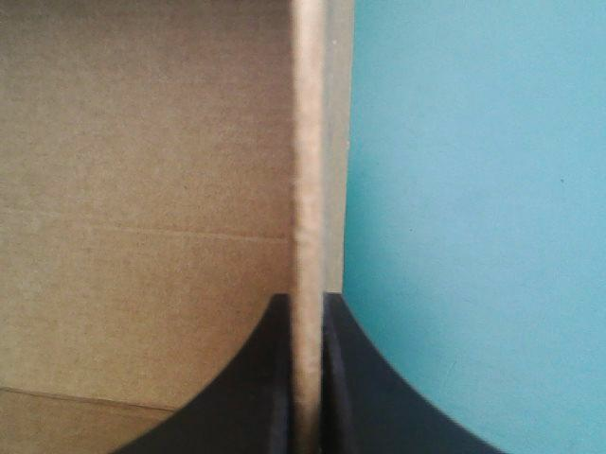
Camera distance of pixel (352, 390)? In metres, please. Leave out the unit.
0.077
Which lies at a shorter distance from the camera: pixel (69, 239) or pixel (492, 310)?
pixel (69, 239)
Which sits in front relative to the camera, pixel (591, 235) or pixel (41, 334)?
pixel (41, 334)
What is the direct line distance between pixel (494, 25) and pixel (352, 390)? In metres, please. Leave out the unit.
0.283
